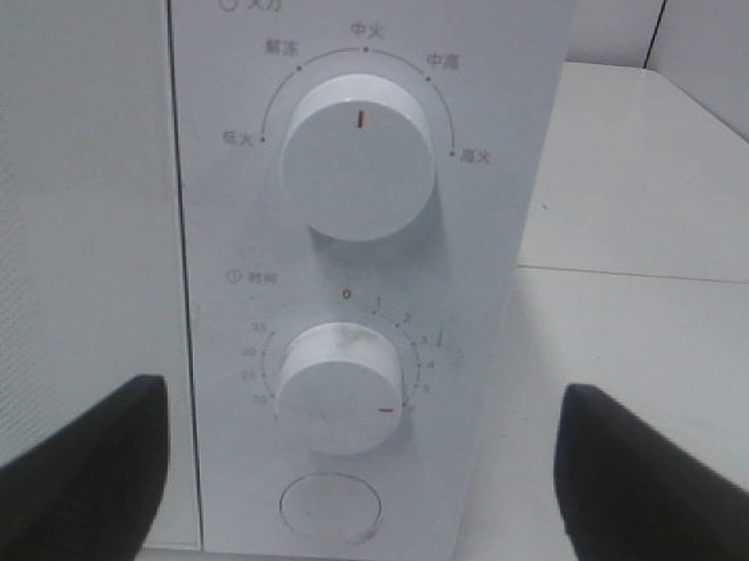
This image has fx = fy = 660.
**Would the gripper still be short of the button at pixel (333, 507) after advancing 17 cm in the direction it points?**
No

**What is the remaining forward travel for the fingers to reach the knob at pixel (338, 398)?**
0.061 m

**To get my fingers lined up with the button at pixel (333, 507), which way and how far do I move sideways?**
0.011 m left

